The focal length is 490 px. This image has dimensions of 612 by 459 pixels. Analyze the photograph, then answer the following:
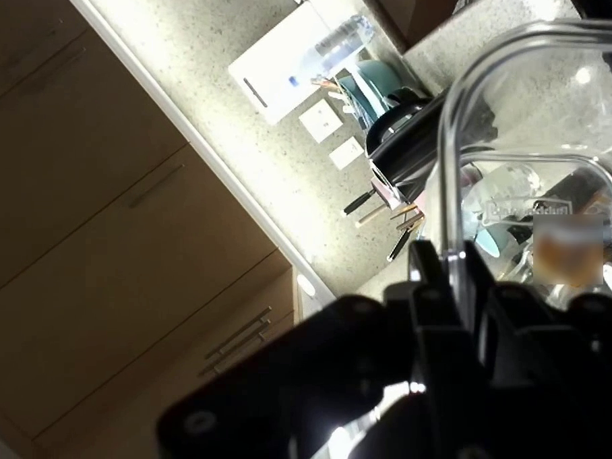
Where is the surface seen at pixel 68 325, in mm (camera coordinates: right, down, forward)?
(-690, 281, 1534)

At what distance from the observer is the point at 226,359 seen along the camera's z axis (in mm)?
1221

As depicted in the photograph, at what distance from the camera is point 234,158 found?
186.2cm

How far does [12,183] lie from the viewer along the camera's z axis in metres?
1.491

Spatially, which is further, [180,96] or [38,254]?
[180,96]

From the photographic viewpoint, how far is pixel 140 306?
1.542 meters

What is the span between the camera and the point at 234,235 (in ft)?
5.082

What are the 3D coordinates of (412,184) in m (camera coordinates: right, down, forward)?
(0.231, -0.098, 1.049)

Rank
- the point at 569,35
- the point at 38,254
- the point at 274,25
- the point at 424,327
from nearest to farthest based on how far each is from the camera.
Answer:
1. the point at 424,327
2. the point at 569,35
3. the point at 38,254
4. the point at 274,25

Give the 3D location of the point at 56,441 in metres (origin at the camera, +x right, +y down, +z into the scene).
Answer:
(-0.730, 0.629, 1.553)

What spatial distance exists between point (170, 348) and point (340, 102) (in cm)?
107.9

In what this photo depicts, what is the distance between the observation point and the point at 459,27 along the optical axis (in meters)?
0.817

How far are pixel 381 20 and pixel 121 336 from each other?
1.172 meters

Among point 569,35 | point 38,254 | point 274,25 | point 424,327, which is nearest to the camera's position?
point 424,327

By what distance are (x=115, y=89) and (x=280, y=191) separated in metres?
0.671

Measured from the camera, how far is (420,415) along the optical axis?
0.087 metres

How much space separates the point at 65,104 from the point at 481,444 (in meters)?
1.621

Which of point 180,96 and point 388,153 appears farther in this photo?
point 180,96

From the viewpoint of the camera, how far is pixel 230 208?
1.540 meters

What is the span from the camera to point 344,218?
1967 millimetres

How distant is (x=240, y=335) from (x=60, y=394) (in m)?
0.640

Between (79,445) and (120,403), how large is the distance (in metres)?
0.142

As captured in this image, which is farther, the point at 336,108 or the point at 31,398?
the point at 336,108
